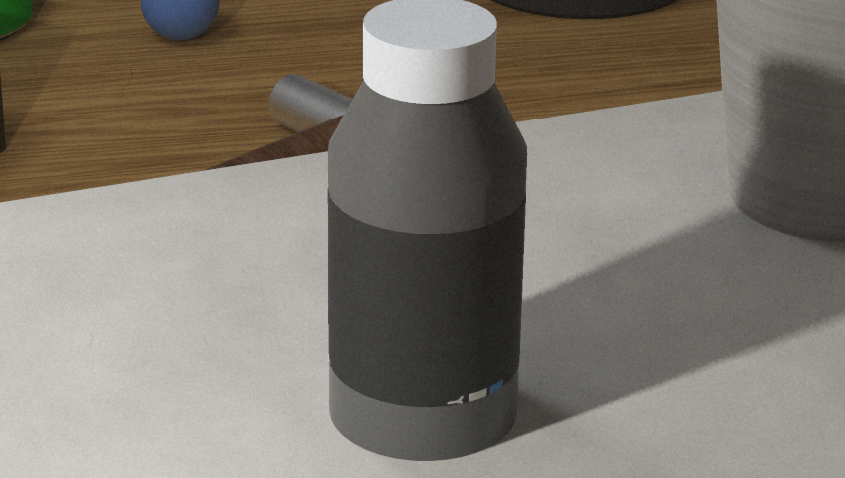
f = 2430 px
Question: Say the depth of pixel (562, 2). Answer in centimeters. A rough figure will do.
Answer: 136cm, roughly.

Question: Say the depth of the bottle seen at (425, 239). Answer in centimeters. A rough figure will do.
Answer: 54cm, roughly.

Question: Say the depth of pixel (169, 161). Answer in centimeters. A rough figure will do.
Answer: 120cm, roughly.

Question: Say the depth of pixel (317, 136). Answer in centimeters. A rough figure will do.
Answer: 117cm, roughly.

Question: Say the depth of pixel (266, 154). Answer in centimeters. A rough figure will do.
Answer: 115cm, roughly.

Question: Say the depth of pixel (799, 75). Answer in centimeters. A rough figure will do.
Answer: 64cm, roughly.

Question: How far into the scene is pixel (274, 101), counting from the camera? Answer in centimeters. A rough figure will do.
Answer: Estimated at 122cm.

